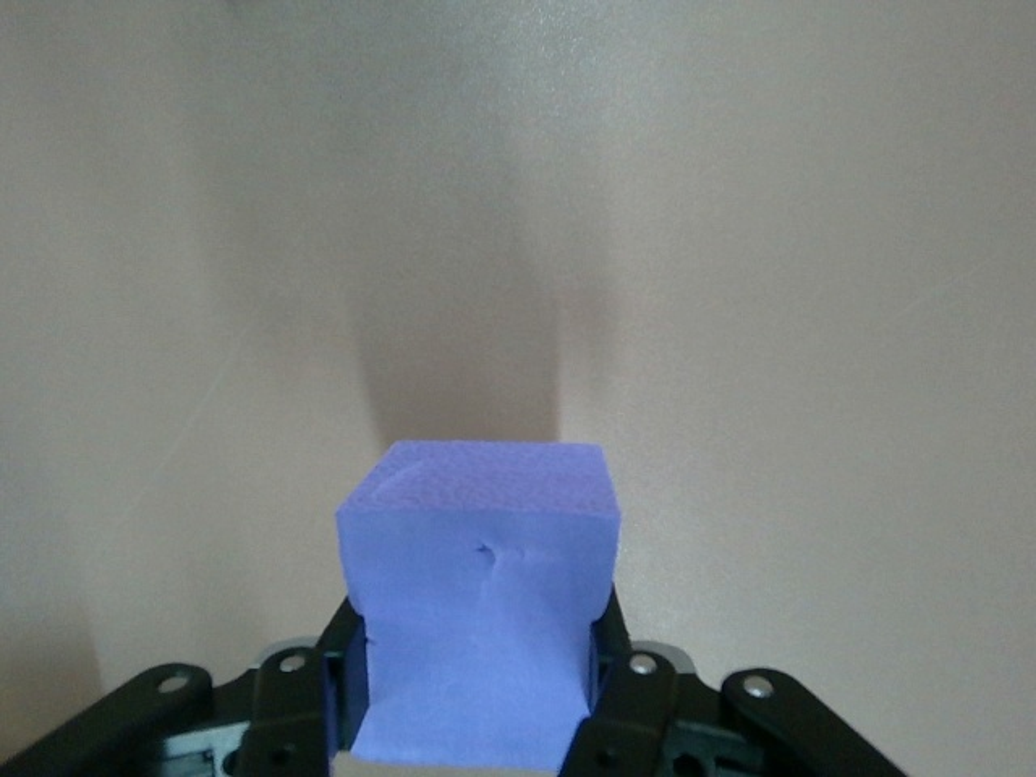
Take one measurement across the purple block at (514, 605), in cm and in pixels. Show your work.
True size ≈ 5.3 cm
Opposite edges: (351, 601), (603, 608)
Apparent size = √((603 − 351)² + (608 − 601)²) = 252 px
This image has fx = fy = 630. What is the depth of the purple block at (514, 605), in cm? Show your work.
Depth = focal length × true size ÷ apparent size = 630 × 5.3 ÷ 252 = 13.2 cm
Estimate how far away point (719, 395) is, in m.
0.234
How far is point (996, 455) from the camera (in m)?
0.237
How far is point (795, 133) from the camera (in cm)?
21.9
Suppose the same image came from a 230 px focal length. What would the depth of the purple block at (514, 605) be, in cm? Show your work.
Depth = focal length × true size ÷ apparent size = 230 × 5.3 ÷ 252 = 4.8 cm
